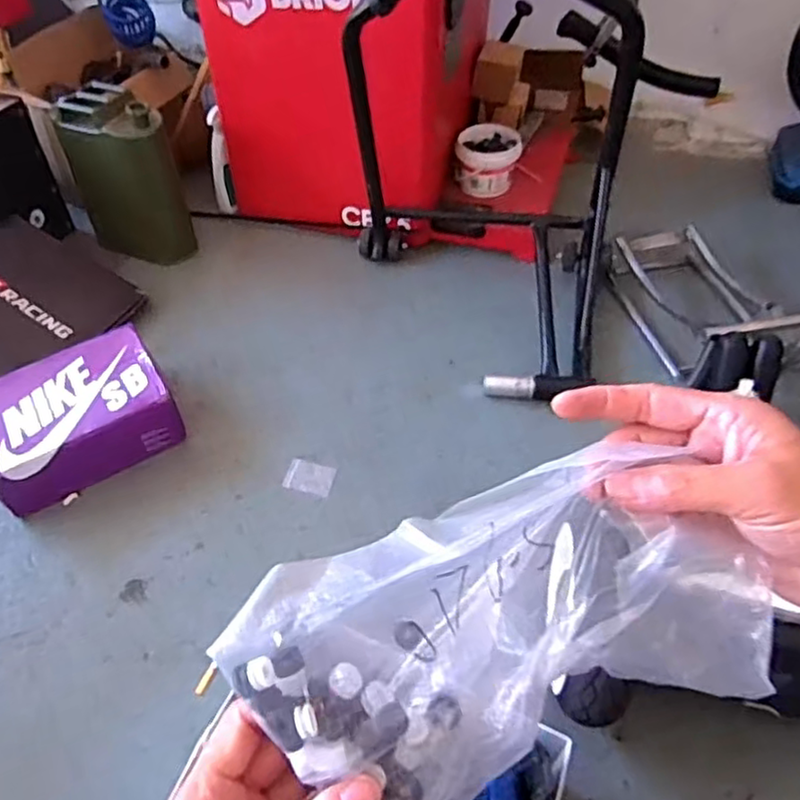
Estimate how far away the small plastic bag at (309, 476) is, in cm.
110.7
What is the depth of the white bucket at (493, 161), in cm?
149.5
